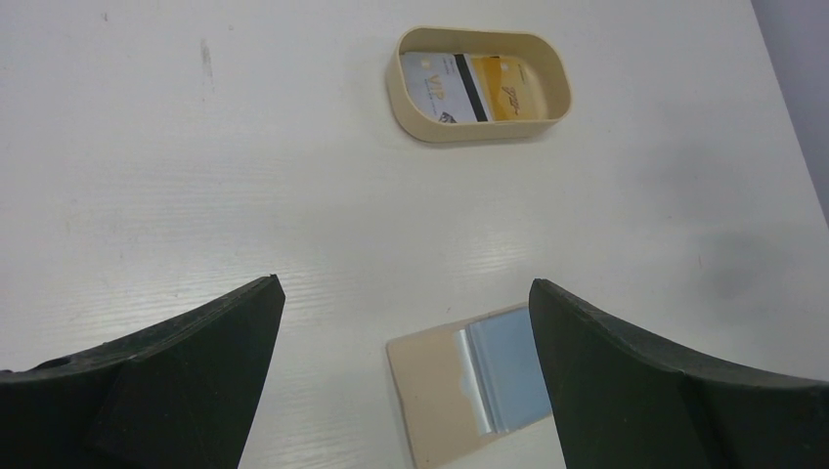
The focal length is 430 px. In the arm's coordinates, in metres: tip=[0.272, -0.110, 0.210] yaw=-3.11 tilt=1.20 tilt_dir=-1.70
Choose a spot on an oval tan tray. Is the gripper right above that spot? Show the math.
Oval tan tray: at (522, 46)
Going straight down, the gripper lands at: (323, 326)
Gap right in the image ≈ 0.188 m
Gap up in the image ≈ 0.299 m
Image right, in the arm's axes = (cos(yaw), sin(yaw)) = (cos(-3.11), sin(-3.11)) = (-1.000, -0.032)
Image up, in the arm's axes = (-sin(yaw), cos(yaw)) = (0.032, -1.000)
Move = gap right × image right + gap up × image up = 0.188 × (-1.000, -0.032) + 0.299 × (0.032, -1.000) = (-0.178, -0.305) m
Goal = tip + move = (0.272, -0.110) + (-0.178, -0.305) = (0.094, -0.415) m
Distance to move = √((-0.178)² + (-0.305)²) = 0.353 m
Lined up (within 0.02 m)? 0.353 ≥ 0.02, so no
